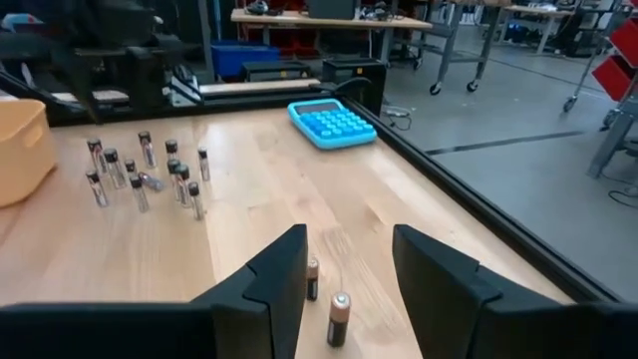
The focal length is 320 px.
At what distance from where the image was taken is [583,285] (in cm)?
28.5

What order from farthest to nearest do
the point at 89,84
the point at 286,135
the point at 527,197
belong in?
the point at 527,197 → the point at 286,135 → the point at 89,84

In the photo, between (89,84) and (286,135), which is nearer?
(89,84)

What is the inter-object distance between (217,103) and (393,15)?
296.8 cm

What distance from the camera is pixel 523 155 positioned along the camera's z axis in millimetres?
2404

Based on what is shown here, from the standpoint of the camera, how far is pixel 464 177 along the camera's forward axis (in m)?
2.092

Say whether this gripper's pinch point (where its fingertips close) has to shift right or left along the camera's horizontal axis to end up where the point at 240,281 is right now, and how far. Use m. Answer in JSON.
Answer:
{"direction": "left", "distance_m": 0.027}

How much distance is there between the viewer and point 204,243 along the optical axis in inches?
12.80

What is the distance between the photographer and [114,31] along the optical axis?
0.322m

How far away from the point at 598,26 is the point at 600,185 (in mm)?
4539

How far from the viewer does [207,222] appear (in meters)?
0.352

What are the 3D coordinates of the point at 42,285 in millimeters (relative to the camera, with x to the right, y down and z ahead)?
(-237, 89, 273)

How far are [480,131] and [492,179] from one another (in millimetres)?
829

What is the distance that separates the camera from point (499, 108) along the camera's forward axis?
129.01 inches

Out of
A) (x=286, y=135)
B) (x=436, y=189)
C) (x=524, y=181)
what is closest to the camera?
(x=436, y=189)

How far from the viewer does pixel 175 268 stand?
0.296 meters

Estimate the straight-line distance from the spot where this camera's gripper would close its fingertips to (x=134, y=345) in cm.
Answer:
8.0

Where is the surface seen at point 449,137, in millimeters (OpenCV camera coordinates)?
(1047, -356, 2619)

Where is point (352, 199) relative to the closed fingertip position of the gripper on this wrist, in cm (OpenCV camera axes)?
(3.0, 0.5, 29.3)

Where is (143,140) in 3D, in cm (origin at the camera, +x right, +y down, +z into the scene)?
(-23.0, -5.3, 41.8)

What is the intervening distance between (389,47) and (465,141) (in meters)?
1.281

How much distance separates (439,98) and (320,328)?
359.3 centimetres

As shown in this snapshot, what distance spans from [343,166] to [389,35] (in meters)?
3.057

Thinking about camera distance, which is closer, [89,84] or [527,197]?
[89,84]

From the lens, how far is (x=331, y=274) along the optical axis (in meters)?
0.300

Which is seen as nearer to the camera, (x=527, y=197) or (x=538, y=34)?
(x=527, y=197)

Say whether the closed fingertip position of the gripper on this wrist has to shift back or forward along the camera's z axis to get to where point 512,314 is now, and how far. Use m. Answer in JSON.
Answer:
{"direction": "back", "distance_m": 0.059}
